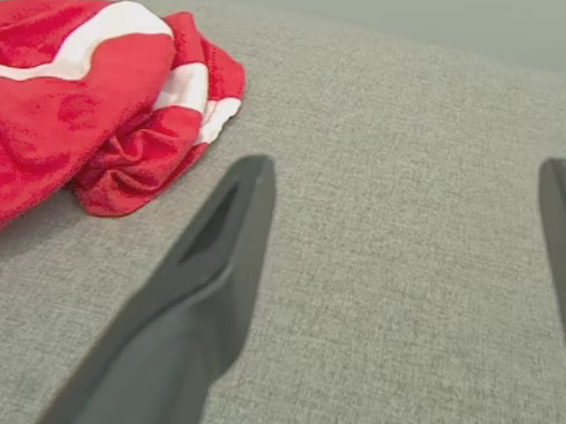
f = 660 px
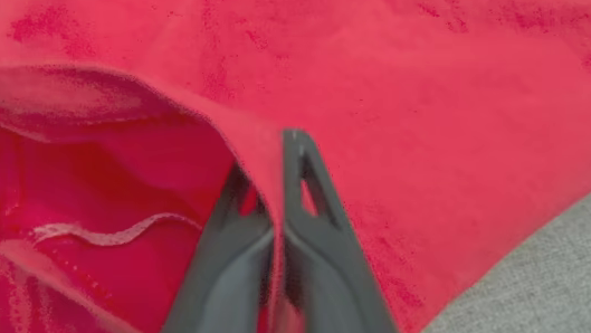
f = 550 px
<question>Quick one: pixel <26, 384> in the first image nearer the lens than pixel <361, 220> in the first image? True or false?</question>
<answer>True</answer>
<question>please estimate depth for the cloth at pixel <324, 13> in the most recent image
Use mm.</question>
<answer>215 mm</answer>
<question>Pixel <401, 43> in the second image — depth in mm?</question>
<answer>226 mm</answer>
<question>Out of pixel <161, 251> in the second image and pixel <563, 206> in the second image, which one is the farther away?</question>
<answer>Pixel <563, 206> in the second image</answer>
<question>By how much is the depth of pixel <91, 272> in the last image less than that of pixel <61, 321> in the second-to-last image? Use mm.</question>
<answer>88 mm</answer>
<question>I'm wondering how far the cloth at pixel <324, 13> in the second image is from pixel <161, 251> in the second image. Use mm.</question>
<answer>115 mm</answer>
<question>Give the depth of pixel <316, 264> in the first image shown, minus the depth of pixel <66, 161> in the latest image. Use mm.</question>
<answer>101 mm</answer>
